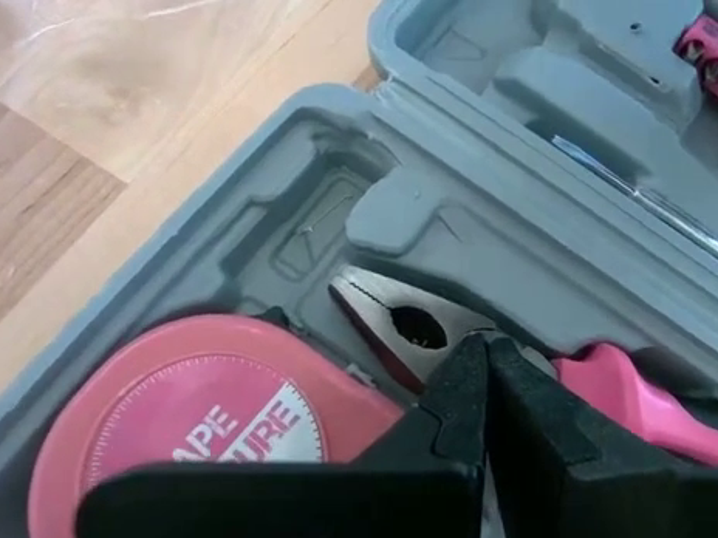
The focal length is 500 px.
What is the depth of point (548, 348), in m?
0.101
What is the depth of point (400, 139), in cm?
10.4
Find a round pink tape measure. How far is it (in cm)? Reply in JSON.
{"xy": [215, 393], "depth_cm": 8.8}
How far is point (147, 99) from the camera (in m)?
0.137
